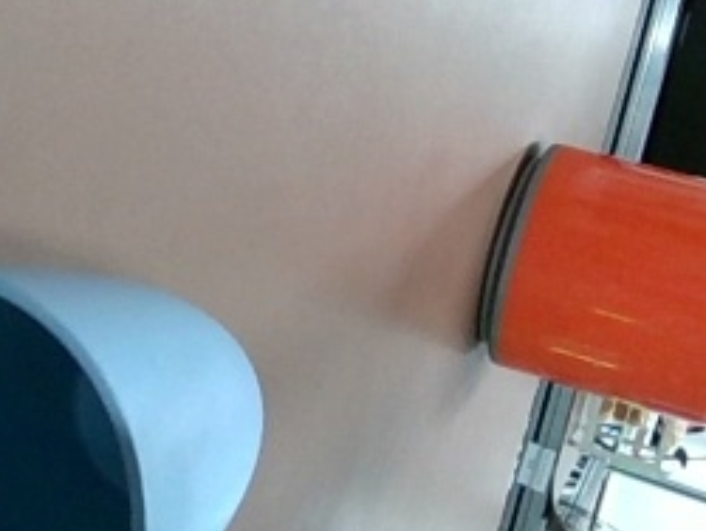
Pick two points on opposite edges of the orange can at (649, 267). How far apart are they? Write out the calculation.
Actual span ≈ 17.0 cm
Opposite edges: (612, 398), (677, 172)
Apparent span = sqrt((677 - 612)^2 + (398 - 172)^2) = 235 px
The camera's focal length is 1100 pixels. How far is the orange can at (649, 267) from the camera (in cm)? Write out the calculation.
Distance from the camera = focal length * actual span / apparent span = 1100 * 17.0 / 235 = 79.6 cm
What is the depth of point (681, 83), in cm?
183.8
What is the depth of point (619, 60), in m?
1.180
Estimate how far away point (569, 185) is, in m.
0.797
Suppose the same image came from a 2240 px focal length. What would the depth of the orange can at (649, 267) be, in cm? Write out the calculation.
Distance from the camera = focal length * actual span / apparent span = 2240 * 17.0 / 235 = 162.0 cm
